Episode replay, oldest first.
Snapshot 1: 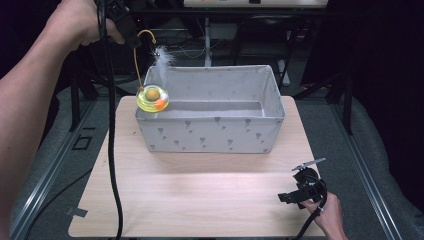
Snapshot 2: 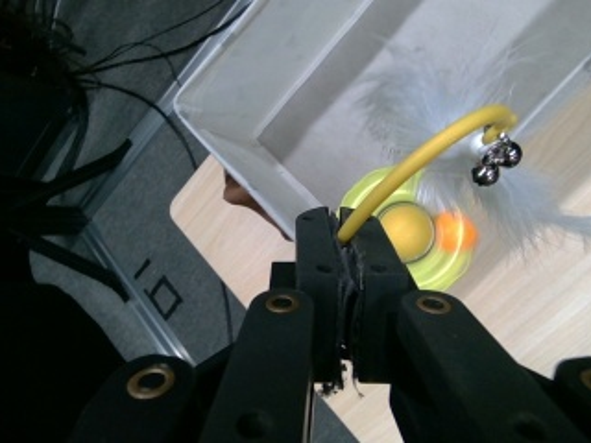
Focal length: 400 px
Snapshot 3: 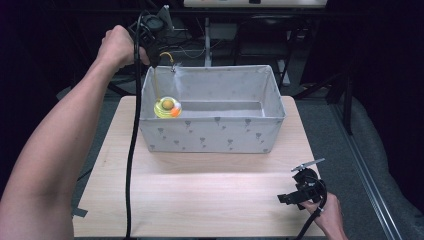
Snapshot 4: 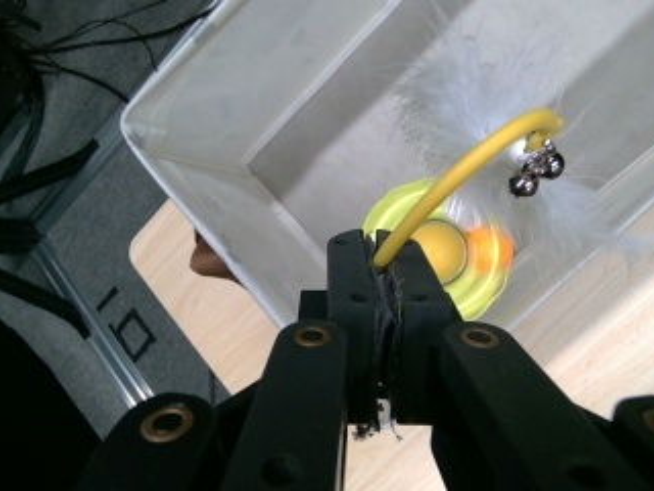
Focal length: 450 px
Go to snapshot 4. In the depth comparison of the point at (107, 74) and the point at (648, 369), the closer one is the point at (648, 369).
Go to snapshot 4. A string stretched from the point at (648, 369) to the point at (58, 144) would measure 1.58 m.
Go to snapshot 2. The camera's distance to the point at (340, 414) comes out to 0.55 m.
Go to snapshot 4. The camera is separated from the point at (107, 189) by 1.33 m.
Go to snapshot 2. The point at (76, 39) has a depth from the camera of 1.61 m.
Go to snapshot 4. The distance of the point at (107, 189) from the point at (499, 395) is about 1.46 m.
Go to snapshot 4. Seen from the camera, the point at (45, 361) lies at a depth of 1.39 m.
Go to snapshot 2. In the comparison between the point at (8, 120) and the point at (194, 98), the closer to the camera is the point at (194, 98).
